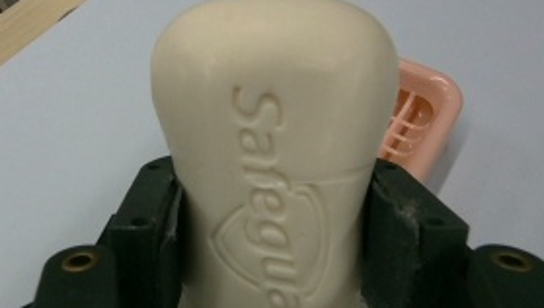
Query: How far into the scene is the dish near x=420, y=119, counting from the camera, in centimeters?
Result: approx. 23.9 centimeters
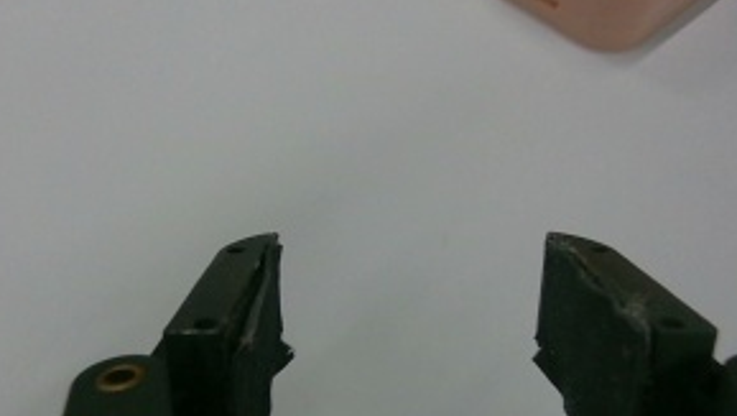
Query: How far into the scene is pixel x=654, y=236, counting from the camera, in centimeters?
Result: approx. 21.8 centimeters
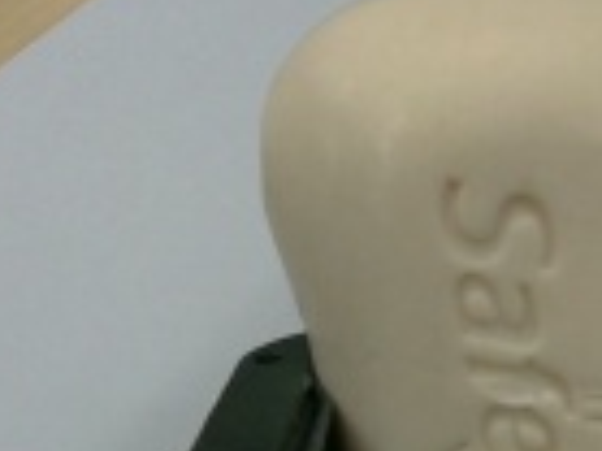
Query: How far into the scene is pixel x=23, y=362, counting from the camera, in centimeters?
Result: approx. 27.0 centimeters
